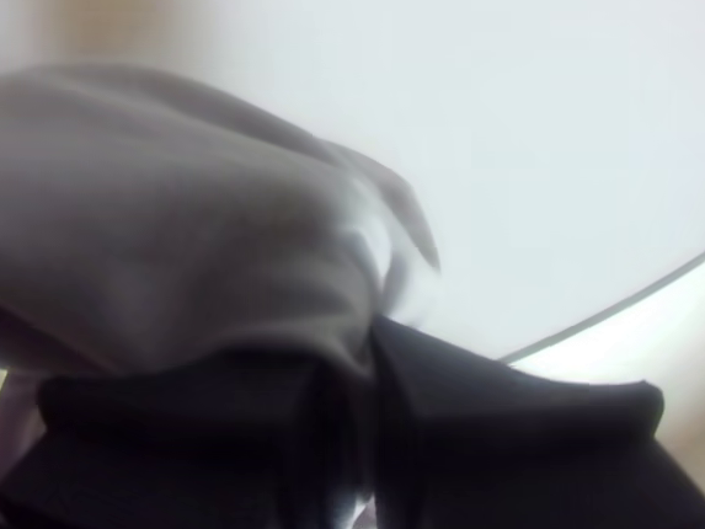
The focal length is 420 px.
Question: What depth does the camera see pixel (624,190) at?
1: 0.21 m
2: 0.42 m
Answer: 2: 0.42 m

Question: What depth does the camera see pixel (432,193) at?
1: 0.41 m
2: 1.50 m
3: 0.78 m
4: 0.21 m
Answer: 1: 0.41 m

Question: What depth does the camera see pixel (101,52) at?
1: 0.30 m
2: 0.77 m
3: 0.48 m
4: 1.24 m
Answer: 1: 0.30 m

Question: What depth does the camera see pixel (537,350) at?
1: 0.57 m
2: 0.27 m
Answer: 1: 0.57 m

